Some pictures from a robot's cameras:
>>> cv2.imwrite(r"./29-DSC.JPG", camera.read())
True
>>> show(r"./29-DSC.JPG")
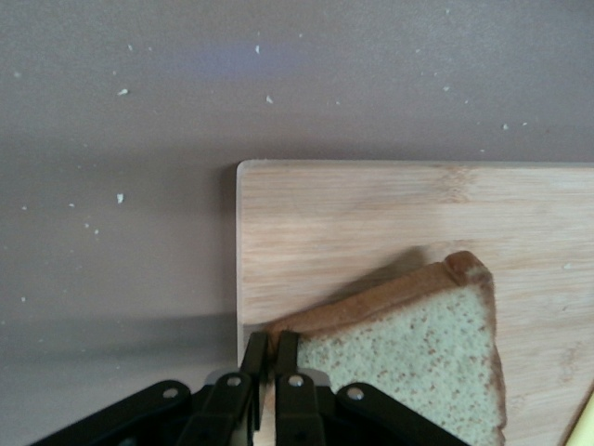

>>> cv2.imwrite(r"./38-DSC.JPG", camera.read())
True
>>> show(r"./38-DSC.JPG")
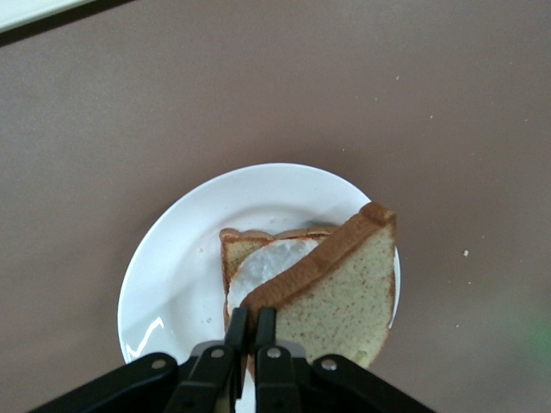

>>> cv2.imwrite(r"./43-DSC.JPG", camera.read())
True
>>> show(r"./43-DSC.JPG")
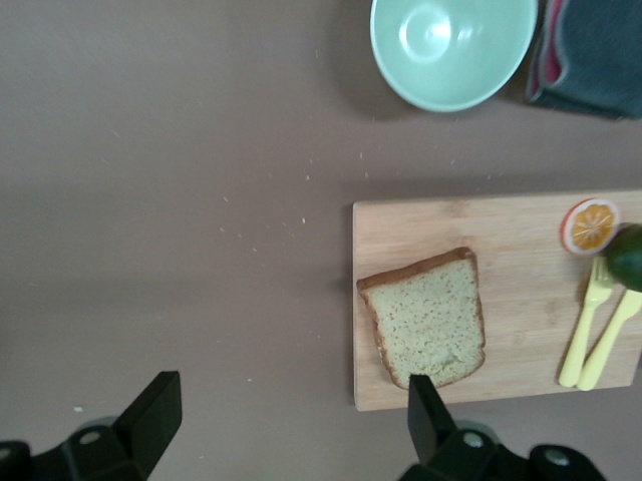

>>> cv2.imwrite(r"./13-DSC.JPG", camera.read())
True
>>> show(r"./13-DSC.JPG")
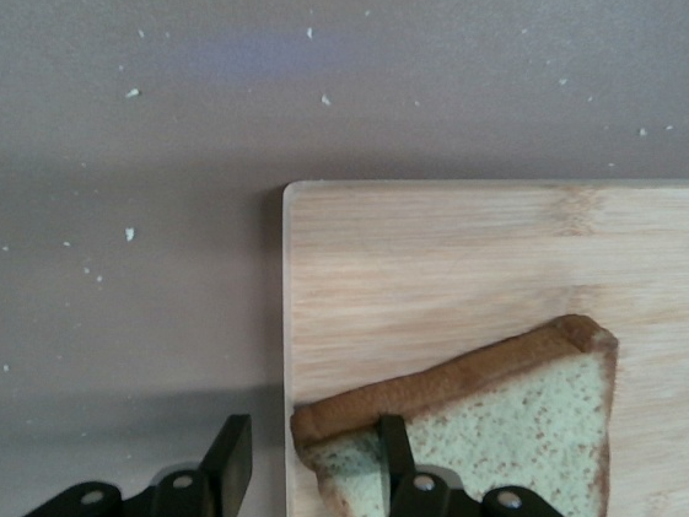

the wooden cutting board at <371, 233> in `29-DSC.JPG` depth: 163 millimetres.
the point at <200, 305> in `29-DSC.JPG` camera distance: 170 millimetres.
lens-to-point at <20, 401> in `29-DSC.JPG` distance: 165 millimetres.
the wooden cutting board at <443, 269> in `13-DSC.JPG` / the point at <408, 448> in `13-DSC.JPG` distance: 58 millimetres.
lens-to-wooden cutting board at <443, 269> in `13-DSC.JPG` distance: 158 millimetres.
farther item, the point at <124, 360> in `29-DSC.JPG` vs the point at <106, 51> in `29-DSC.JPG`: The point at <124, 360> in `29-DSC.JPG`.
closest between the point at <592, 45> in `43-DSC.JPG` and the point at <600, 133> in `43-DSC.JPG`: The point at <592, 45> in `43-DSC.JPG`.
